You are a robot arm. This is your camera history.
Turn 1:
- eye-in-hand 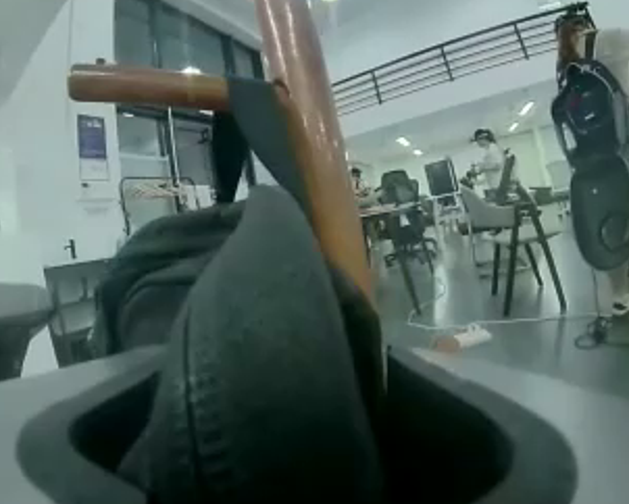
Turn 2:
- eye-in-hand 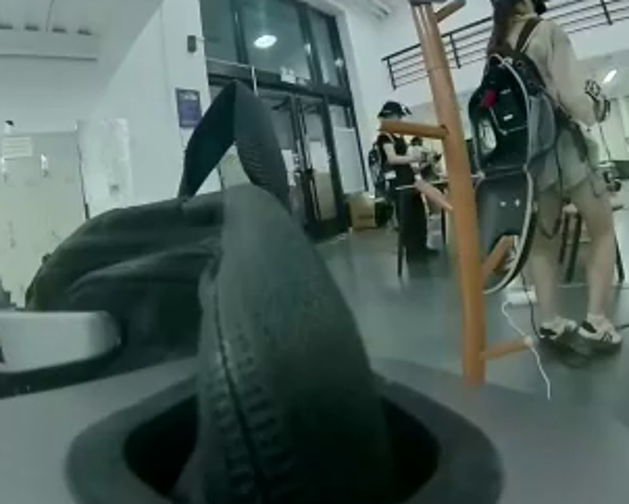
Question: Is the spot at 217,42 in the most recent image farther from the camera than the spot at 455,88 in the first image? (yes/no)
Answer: no

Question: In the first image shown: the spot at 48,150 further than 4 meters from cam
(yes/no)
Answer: no

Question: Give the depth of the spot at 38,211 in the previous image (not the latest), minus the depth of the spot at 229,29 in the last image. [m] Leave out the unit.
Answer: -1.58

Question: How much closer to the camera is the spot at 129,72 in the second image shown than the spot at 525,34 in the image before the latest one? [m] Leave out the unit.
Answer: 1.67

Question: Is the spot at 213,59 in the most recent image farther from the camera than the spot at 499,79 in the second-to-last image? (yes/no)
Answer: no

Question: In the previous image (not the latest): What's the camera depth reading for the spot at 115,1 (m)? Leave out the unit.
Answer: 2.76

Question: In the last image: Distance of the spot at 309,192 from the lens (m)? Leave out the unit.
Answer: 4.65

